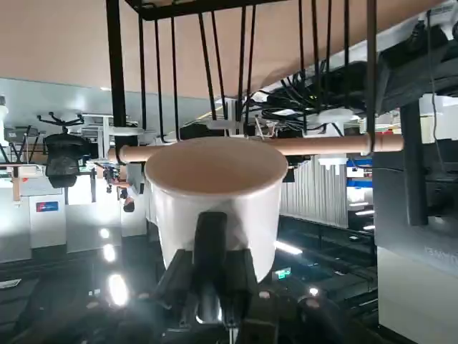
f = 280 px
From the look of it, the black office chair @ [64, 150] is 4.670 m from the camera.
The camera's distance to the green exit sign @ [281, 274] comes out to 4.308 m.
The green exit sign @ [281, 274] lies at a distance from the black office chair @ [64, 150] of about 4.132 m.
